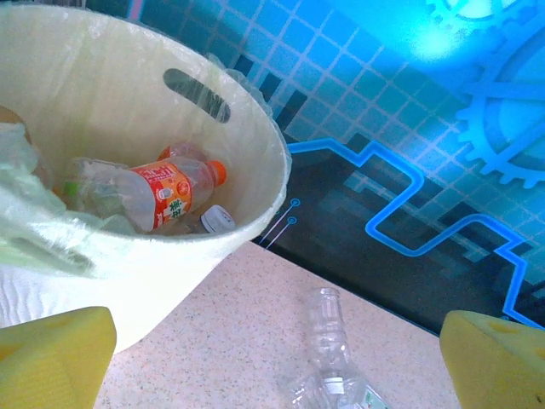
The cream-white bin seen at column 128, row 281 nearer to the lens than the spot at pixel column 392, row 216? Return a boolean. True
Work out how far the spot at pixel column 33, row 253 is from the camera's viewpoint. The spot at pixel column 33, row 253 sits about 17.8 cm away.
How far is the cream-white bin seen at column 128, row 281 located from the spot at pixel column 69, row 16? Just about 24.8 cm.
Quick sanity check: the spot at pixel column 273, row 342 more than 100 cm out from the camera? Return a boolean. False
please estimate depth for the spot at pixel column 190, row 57 The depth is 36.1 cm.
